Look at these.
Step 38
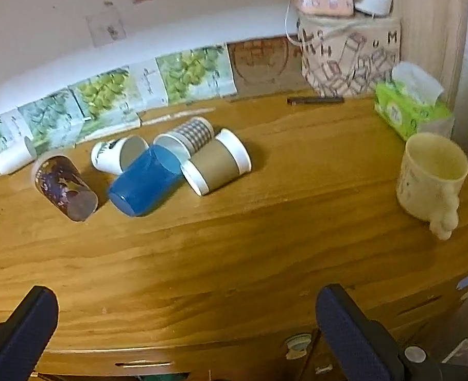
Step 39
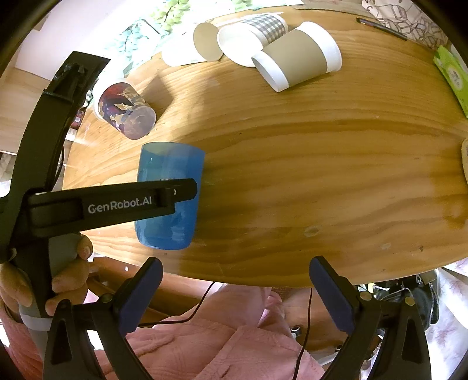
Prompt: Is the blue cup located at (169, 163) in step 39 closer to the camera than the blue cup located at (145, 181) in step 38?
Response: yes

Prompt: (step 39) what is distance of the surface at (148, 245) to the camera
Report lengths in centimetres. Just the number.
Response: 15.9

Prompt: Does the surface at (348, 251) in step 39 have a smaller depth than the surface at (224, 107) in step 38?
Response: yes

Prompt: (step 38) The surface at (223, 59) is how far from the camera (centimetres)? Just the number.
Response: 68.4

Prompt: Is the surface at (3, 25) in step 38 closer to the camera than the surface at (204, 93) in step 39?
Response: no

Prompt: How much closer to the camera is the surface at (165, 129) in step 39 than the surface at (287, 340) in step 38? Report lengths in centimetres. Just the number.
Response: 11.2

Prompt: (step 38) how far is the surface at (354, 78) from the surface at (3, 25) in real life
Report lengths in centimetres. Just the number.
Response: 77.6

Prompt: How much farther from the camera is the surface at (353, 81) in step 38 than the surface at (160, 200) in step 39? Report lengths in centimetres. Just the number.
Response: 52.1

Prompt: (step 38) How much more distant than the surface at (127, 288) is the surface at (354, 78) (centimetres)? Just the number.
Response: 23.2

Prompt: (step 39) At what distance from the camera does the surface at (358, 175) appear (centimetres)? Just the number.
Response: 14.9

